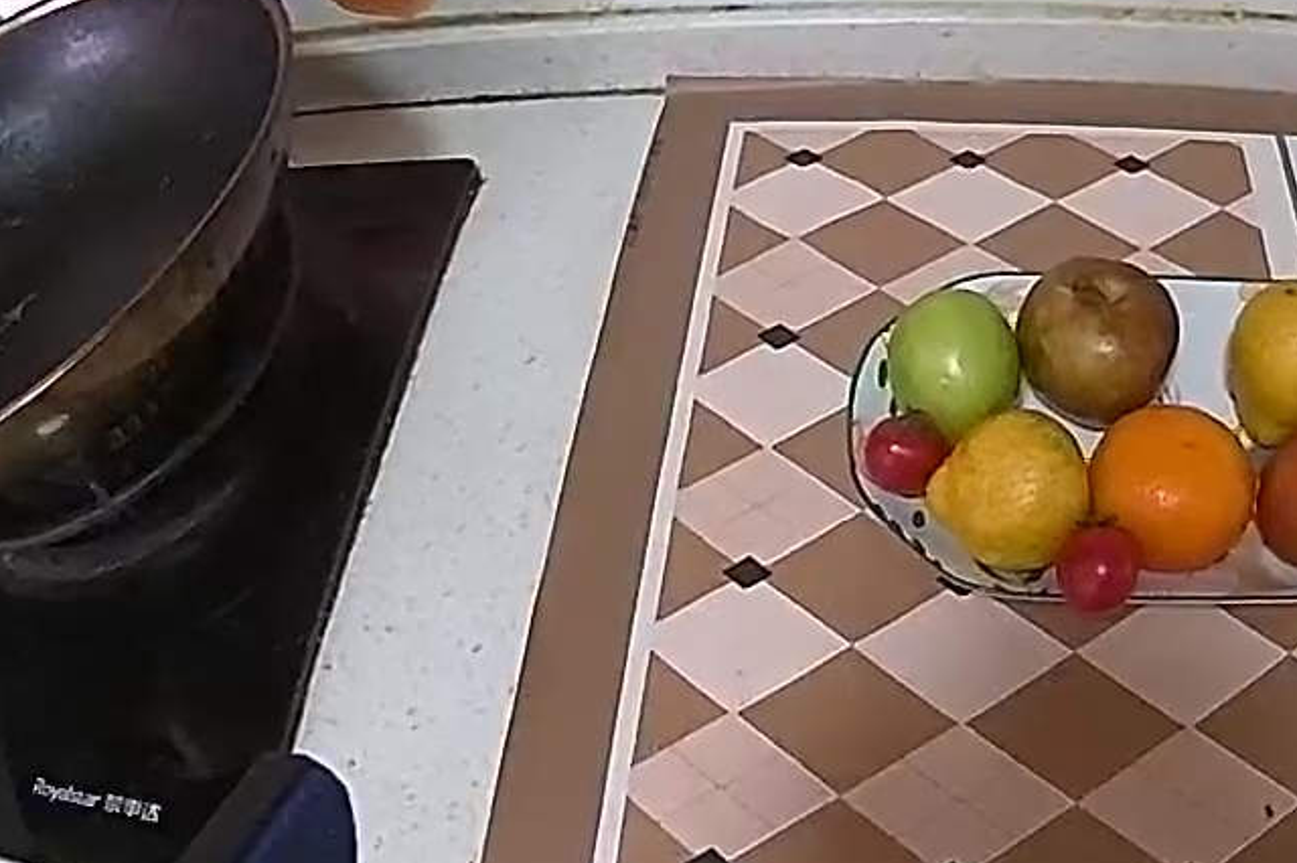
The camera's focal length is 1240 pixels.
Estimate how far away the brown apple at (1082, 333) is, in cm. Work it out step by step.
Physical size ≈ 6.4 cm
Edge pixels: (1019, 306), (1168, 370)
Size in pixels = √((1168 - 1019)² + (370 - 306)²) = 162 px
Depth = focal length × physical size / size in pixels = 1240 × 6.4 / 162 = 49.0 cm
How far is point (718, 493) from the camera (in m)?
0.514
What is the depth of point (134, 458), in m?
0.459
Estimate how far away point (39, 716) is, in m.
0.457
